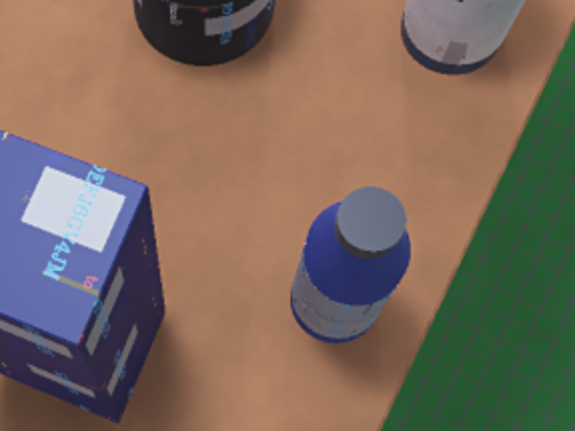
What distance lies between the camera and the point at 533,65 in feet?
2.417

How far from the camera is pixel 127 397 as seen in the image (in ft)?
2.124

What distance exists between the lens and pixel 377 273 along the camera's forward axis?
1.836 ft

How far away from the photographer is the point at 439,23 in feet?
2.225
